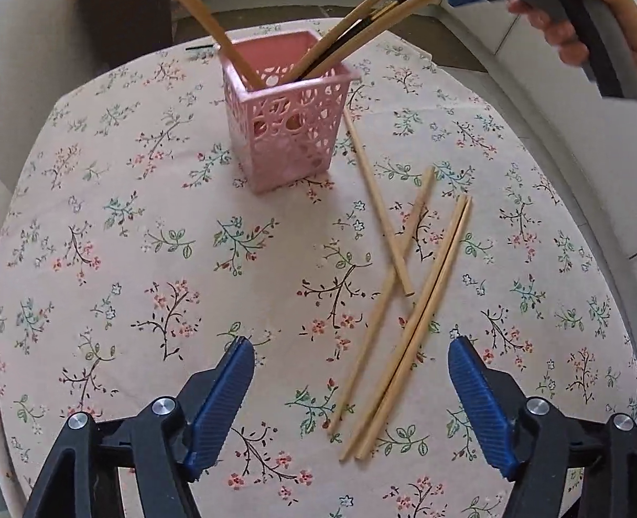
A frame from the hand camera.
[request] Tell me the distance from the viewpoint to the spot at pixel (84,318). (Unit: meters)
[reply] Maybe 0.193 meters.
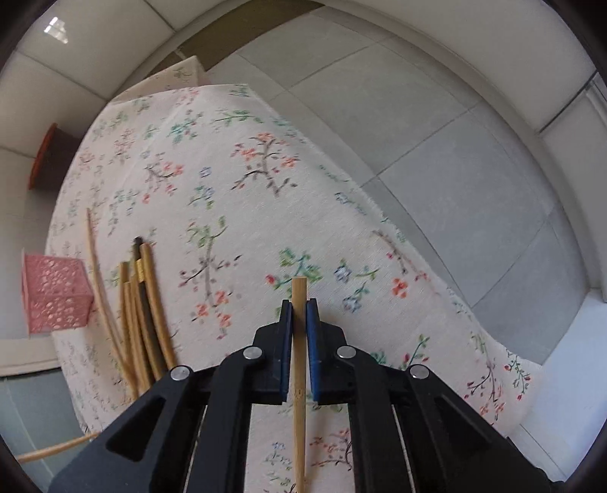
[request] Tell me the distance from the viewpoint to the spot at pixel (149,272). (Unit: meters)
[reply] Maybe 0.165 meters.
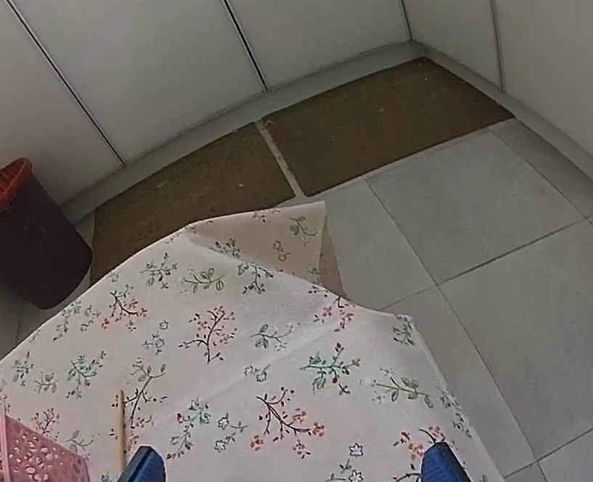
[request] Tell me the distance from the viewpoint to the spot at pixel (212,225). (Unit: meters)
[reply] Maybe 0.484 meters.
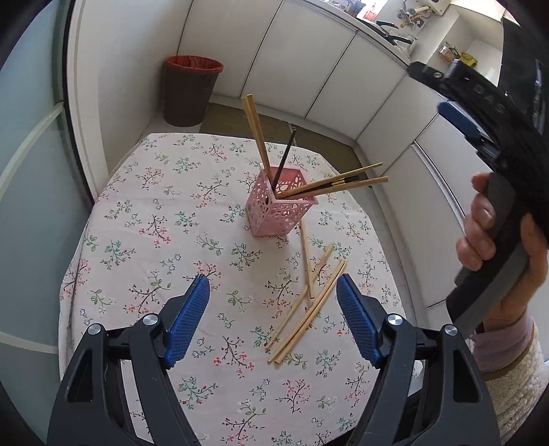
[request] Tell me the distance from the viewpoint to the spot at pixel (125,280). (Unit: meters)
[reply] Maybe 0.230 meters.
